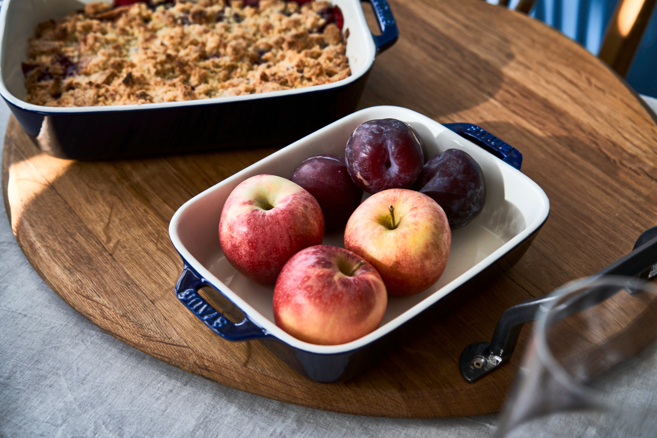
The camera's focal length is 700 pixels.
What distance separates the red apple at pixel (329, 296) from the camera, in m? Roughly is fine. 0.39m, roughly.
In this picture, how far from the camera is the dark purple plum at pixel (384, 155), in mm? That's 478mm.
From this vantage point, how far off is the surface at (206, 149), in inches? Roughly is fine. That's 23in.
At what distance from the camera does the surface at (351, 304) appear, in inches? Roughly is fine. Maybe 16in.
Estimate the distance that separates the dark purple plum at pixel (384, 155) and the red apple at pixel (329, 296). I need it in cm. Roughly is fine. Best guess: 13cm.
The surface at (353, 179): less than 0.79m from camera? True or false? True.
